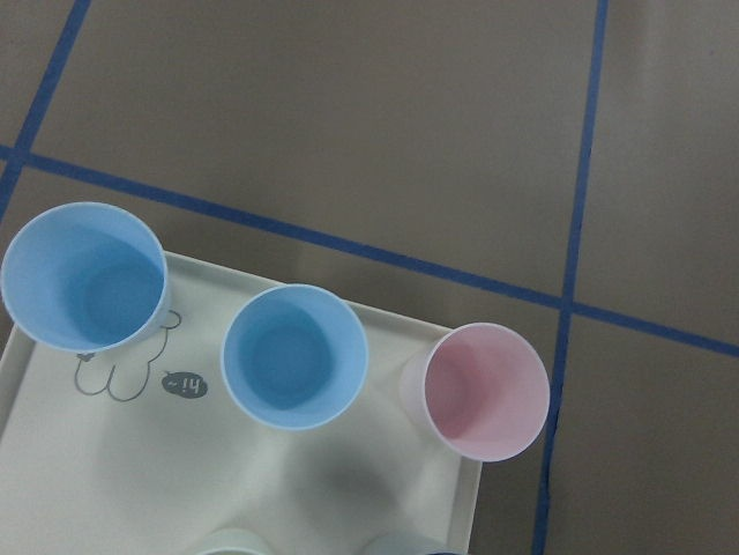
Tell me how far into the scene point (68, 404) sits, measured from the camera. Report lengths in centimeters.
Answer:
33
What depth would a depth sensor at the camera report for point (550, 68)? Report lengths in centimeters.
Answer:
46
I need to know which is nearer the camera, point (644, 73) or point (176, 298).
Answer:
point (176, 298)
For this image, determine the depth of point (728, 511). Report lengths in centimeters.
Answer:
41
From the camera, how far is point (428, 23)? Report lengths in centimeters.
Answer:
44
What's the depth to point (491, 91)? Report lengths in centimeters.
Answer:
44
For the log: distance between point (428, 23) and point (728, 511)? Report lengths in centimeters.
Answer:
45
